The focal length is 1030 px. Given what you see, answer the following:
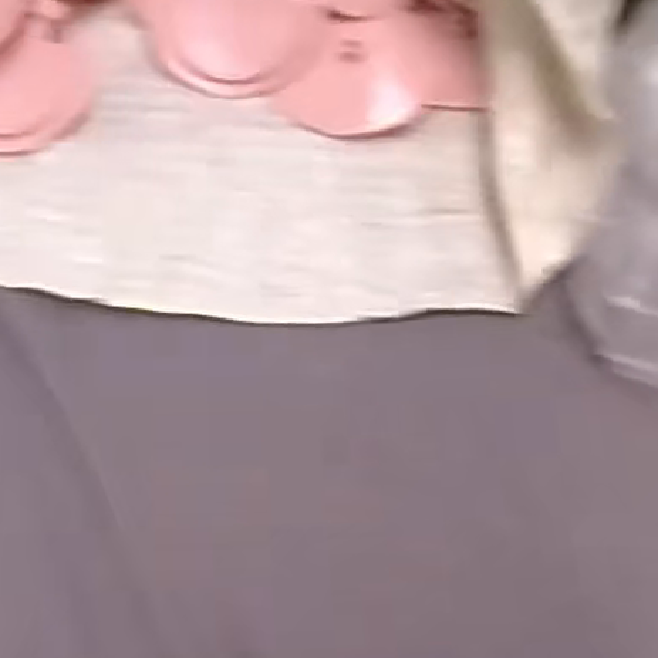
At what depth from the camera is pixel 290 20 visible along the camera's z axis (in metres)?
0.447

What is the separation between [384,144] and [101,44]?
136mm

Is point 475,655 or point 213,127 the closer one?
point 475,655

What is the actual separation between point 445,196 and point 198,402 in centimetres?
14.1

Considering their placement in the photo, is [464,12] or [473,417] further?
[464,12]

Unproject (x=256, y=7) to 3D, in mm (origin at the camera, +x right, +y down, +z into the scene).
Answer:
(-31, -142, 442)

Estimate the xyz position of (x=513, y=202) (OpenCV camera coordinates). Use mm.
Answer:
(73, -51, 422)

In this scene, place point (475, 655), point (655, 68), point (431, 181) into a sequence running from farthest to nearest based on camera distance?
point (431, 181) → point (655, 68) → point (475, 655)

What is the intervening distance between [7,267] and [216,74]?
134mm

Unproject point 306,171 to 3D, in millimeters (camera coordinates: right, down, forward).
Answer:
(-10, -68, 441)

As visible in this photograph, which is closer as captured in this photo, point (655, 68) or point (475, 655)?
point (475, 655)

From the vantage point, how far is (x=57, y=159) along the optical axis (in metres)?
0.416

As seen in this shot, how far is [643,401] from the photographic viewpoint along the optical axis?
15.61 inches

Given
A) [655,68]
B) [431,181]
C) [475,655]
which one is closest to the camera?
[475,655]

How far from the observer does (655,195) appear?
405 mm

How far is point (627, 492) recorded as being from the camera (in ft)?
1.267

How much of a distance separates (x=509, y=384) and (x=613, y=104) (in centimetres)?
11.7

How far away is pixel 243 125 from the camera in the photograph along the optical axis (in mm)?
447

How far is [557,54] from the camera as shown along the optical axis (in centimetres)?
39.9

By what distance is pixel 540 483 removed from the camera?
384 millimetres

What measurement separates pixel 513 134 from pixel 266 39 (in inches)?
4.48

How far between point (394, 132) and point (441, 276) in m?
0.075

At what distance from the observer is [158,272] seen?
0.406 m
